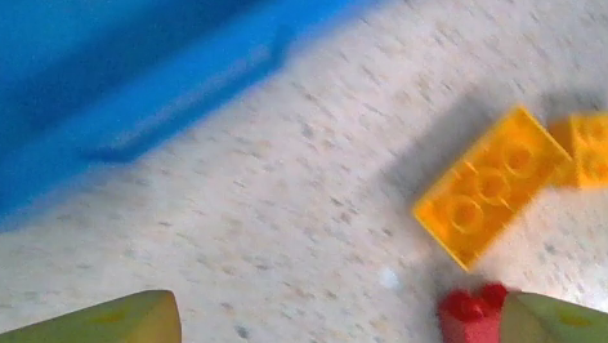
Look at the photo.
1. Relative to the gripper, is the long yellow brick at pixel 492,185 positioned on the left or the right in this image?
Right
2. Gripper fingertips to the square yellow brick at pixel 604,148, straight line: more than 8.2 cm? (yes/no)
Yes
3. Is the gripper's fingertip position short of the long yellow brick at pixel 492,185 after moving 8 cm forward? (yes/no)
Yes
